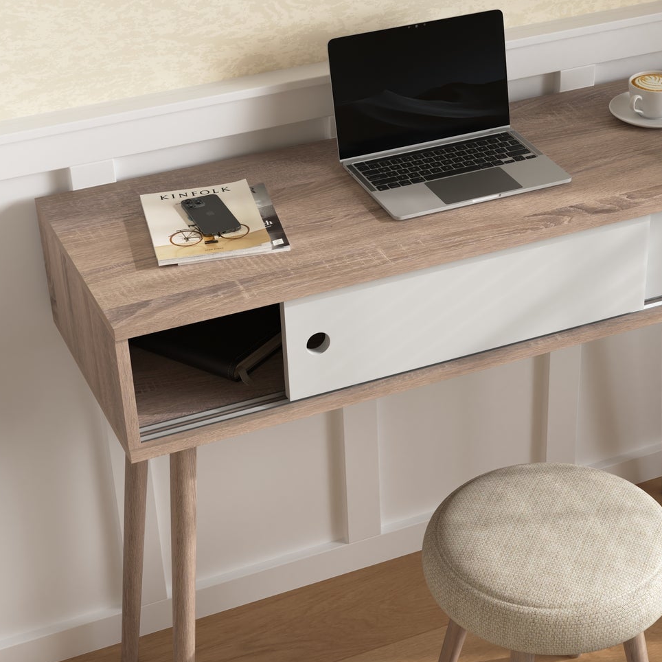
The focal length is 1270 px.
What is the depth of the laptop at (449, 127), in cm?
171.3
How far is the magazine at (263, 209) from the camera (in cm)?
158.7
